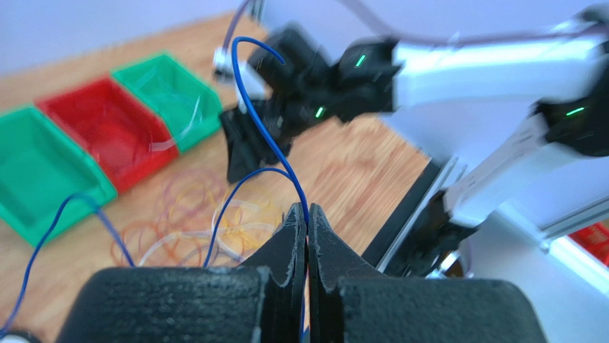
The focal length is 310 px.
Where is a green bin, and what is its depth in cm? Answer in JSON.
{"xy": [162, 82], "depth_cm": 63.4}
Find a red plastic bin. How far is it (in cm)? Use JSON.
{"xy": [98, 113], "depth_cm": 55.5}
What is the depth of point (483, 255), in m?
0.668
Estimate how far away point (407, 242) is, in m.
0.613
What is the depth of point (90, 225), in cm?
46.3
